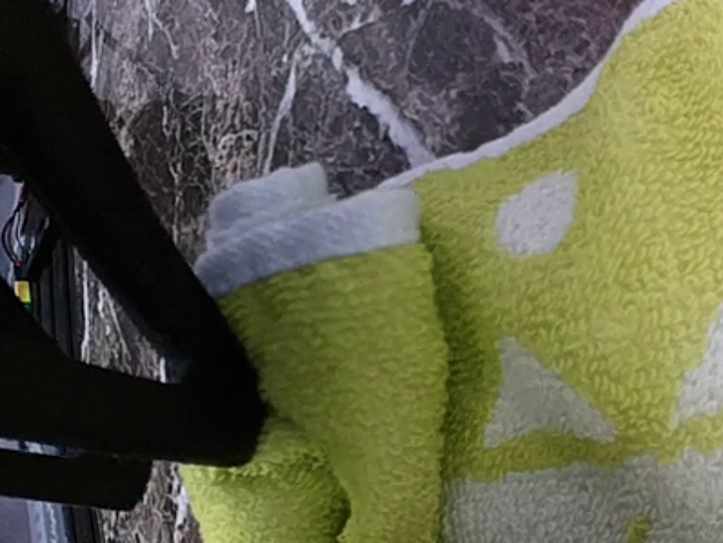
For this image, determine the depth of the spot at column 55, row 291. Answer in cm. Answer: 31.1
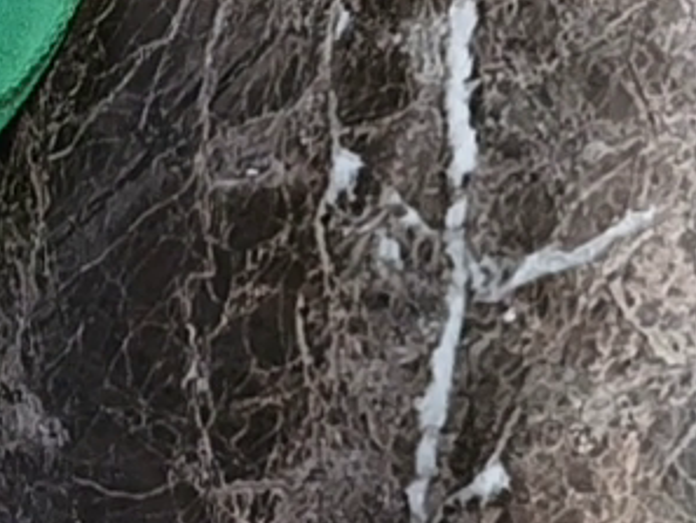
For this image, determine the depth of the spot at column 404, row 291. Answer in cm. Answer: 16.5
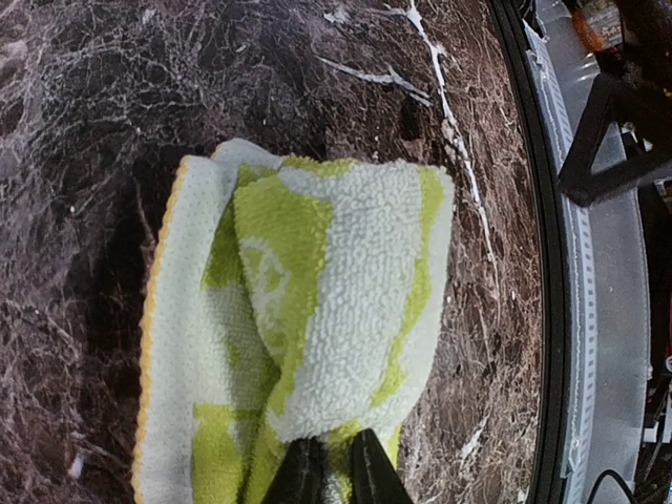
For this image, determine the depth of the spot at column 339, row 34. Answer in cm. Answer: 15.4
